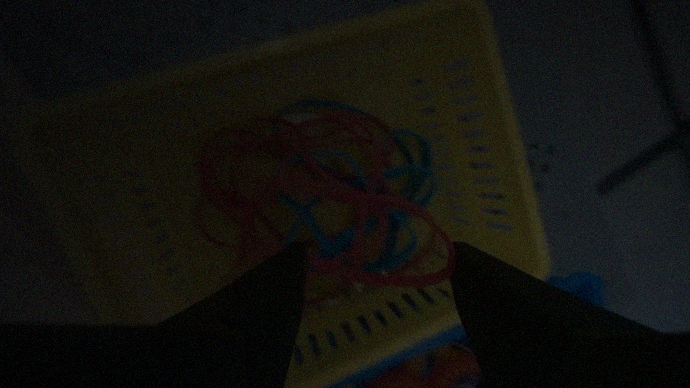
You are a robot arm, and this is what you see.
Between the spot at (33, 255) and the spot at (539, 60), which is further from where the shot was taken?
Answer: the spot at (539, 60)
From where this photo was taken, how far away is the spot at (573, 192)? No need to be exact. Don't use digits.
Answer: thirty-nine centimetres
